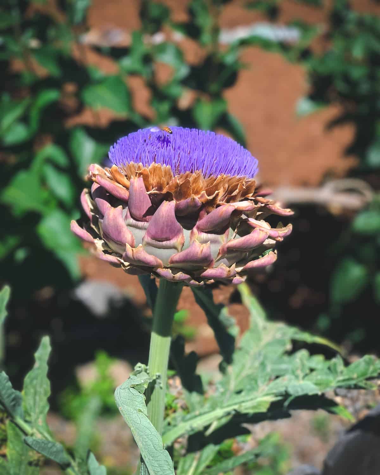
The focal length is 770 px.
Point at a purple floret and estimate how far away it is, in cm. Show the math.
Location: (185, 152)
Endpoints: (111, 147), (256, 159)
Size in the image = √((256 − 111)² + (159 − 147)²) = 145 px
Real size ≈ 9.0 cm
Distance = focal length × real size ÷ size in the image = 770 × 9.0 ÷ 145 = 47.8 cm
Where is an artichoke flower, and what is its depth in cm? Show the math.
Location: (179, 208)
Endpoints: (84, 189), (289, 229)
Size in the image = √((289 − 84)² + (229 − 189)²) = 209 px
Real size ≈ 12.6 cm
Distance = focal length × real size ÷ size in the image = 770 × 12.6 ÷ 209 = 46.4 cm
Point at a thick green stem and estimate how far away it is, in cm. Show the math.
Location: (160, 348)
Endpoints: (157, 431), (167, 281)
Size in the image = √((167 − 157)² + (431 − 281)²) = 150 px
Real size ≈ 9.5 cm
Distance = focal length × real size ÷ size in the image = 770 × 9.5 ÷ 150 = 48.8 cm
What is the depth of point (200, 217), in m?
0.464
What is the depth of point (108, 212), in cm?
46.3
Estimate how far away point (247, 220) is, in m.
0.472
